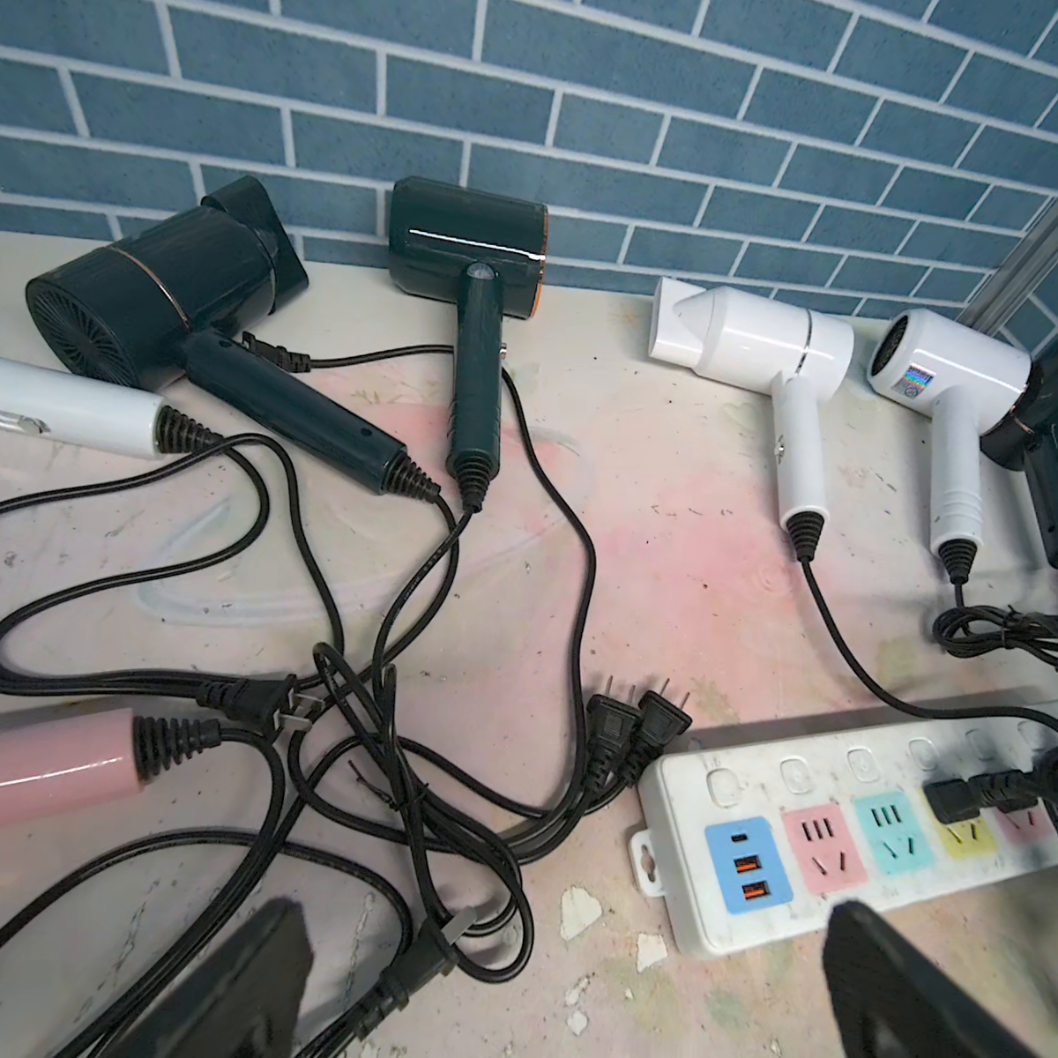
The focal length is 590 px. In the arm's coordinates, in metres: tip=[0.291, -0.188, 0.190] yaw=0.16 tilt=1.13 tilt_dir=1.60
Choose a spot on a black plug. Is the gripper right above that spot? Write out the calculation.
Black plug: at (666, 721)
Spot straight below the gripper: (443, 984)
Gap right in the picture ~ 0.098 m
Gap up in the picture ~ 0.105 m
Picture right, in the arm's axes = (cos(yaw), sin(yaw)) = (cos(0.16), sin(0.16)) = (0.987, 0.159)
Picture up, in the arm's axes = (-sin(yaw), cos(yaw)) = (-0.159, 0.987)
Move = gap right * picture right + gap up * picture up = 0.098 * (0.987, 0.159) + 0.105 * (-0.159, 0.987) = (0.080, 0.119) m
New position = tip + move = (0.291, -0.188) + (0.080, 0.119) = (0.371, -0.069) m
Length of the move = sqrt(0.080**2 + 0.119**2) = 0.143 m
Lined up (within 0.02 m)? 0.143 >= 0.02, so no
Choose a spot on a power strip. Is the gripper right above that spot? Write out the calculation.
Power strip: at (795, 824)
Spot straight below the gripper: (443, 984)
Gap right in the picture ~ 0.150 m
Gap up in the picture ~ 0.058 m
Picture right, in the arm's axes = (cos(yaw), sin(yaw)) = (cos(0.16), sin(0.16)) = (0.987, 0.159)
Picture up, in the arm's axes = (-sin(yaw), cos(yaw)) = (-0.159, 0.987)
Move = gap right * picture right + gap up * picture up = 0.150 * (0.987, 0.159) + 0.058 * (-0.159, 0.987) = (0.139, 0.081) m
New position = tip + move = (0.291, -0.188) + (0.139, 0.081) = (0.430, -0.107) m
Length of the move = sqrt(0.139**2 + 0.081**2) = 0.161 m
Lined up (within 0.02 m)? 0.161 >= 0.02, so no
